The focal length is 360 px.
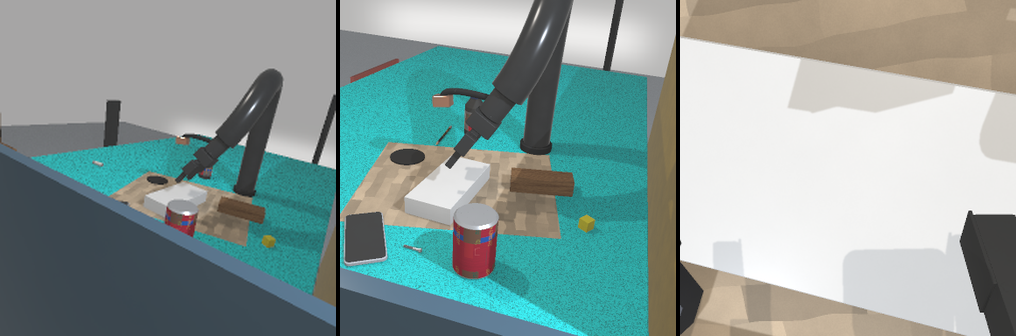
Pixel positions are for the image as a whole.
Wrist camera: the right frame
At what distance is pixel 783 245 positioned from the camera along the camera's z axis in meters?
0.164

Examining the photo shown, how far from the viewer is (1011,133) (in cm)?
14.0

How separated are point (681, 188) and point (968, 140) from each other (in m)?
0.129

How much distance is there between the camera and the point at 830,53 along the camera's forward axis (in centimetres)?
18.8

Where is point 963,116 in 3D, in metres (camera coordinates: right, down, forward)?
(0.046, -0.020, 0.143)

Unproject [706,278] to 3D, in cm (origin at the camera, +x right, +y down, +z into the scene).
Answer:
(-8.4, 6.5, 21.9)

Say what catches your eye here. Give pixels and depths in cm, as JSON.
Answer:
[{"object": "box", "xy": [850, 173], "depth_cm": 15.4}]

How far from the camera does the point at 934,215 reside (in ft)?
0.492

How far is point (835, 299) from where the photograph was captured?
0.163m

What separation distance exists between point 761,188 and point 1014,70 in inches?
5.22

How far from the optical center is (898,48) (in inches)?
7.16

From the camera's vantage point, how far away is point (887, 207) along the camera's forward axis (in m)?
0.153

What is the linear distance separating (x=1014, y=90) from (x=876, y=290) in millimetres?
116

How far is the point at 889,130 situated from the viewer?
14.9 centimetres

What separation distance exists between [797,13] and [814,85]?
0.199 ft
